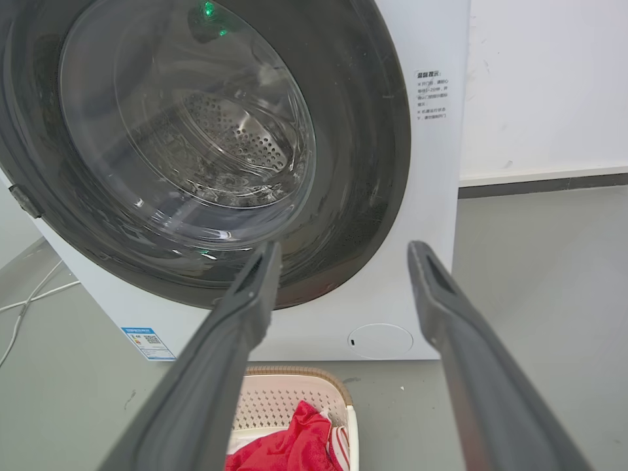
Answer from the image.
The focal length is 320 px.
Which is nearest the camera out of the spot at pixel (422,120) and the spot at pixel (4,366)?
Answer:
the spot at pixel (422,120)
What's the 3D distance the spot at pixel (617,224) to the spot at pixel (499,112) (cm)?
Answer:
44 centimeters
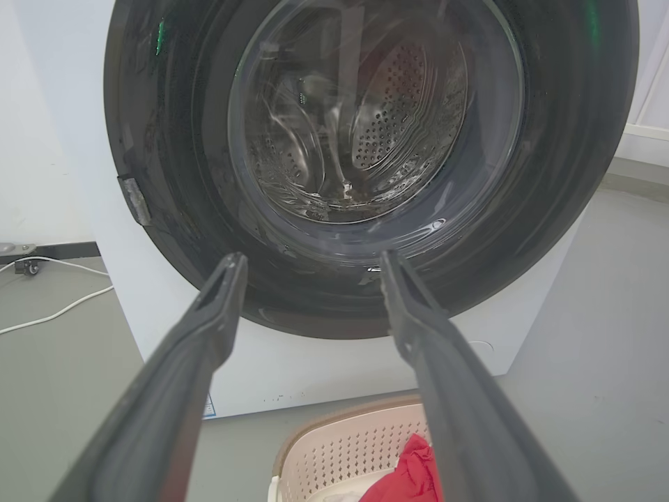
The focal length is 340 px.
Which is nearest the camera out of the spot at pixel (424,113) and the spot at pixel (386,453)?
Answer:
the spot at pixel (424,113)
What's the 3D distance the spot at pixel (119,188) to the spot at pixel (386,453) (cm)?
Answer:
51 centimeters
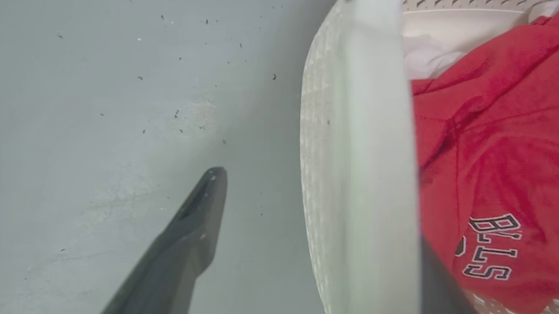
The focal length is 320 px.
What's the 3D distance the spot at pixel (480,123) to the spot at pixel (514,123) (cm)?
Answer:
2 centimeters
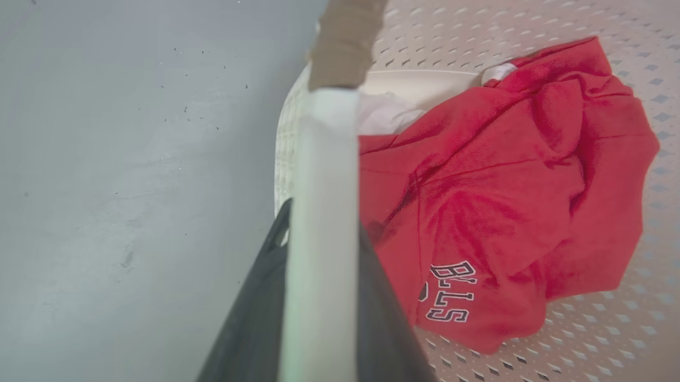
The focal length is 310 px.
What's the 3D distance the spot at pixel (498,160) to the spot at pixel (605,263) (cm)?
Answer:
11 centimeters
